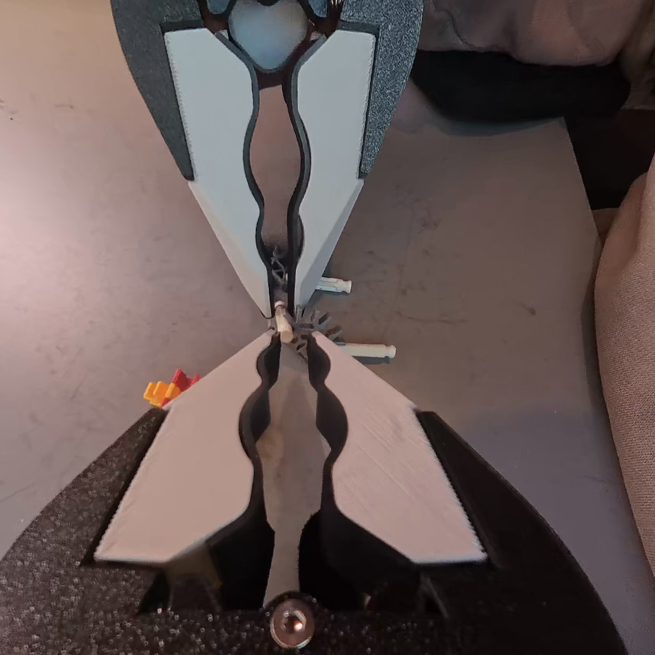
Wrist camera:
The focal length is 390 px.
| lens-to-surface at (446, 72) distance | 26.7cm |
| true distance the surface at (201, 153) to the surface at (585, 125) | 27.9cm |
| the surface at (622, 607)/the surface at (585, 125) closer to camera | The surface at (622, 607) |
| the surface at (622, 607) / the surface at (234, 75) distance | 24.1cm |
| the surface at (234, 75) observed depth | 13.4cm |
